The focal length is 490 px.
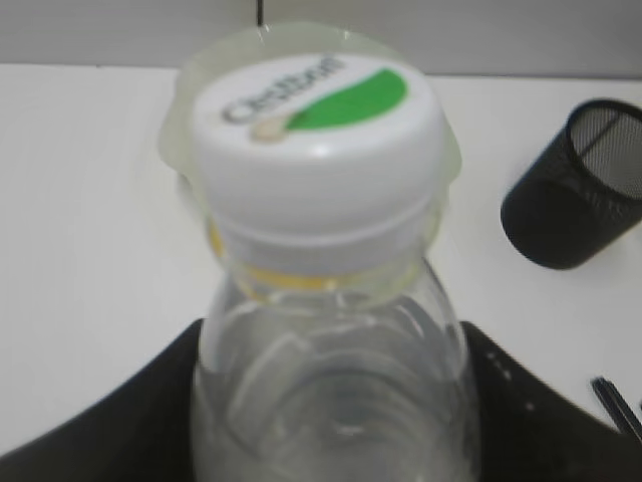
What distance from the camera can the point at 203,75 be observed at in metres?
0.363

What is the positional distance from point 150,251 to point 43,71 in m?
0.187

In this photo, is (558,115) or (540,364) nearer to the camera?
(540,364)

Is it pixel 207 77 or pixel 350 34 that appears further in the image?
pixel 350 34

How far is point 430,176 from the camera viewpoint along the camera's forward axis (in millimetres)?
397

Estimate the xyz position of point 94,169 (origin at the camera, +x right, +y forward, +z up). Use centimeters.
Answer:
(-17.0, 37.2, 4.1)

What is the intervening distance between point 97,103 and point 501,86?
14.06 inches

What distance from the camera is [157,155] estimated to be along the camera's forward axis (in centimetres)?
38.4

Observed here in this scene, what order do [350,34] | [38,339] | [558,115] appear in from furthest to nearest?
[558,115], [350,34], [38,339]

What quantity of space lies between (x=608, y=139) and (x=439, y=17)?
0.163 meters

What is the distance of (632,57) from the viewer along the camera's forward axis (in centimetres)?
47.6

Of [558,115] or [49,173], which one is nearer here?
[49,173]

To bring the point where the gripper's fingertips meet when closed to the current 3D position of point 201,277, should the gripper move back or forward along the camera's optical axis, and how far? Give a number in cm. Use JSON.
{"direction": "forward", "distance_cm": 22.4}

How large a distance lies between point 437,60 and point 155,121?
0.835 ft

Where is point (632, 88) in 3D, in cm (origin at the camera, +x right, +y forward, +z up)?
(31.0, 49.6, 13.4)

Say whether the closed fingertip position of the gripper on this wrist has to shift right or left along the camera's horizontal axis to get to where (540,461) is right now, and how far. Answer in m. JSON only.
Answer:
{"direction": "right", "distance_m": 0.028}

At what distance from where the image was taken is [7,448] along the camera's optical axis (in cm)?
28.3

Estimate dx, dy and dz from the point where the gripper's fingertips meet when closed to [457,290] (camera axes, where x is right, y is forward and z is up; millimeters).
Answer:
(99, 246, -18)

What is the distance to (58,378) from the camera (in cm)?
30.4

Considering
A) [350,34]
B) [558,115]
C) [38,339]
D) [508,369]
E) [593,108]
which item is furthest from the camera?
[558,115]

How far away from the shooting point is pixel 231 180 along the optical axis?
0.339 m

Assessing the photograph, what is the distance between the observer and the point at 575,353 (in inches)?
14.05

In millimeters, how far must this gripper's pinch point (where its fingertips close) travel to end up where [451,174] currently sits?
251

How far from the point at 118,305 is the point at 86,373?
0.147ft

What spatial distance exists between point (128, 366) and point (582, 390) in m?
0.304

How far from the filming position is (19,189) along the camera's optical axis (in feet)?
1.170

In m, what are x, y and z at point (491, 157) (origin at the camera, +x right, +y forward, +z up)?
(0.147, 0.429, 0.057)
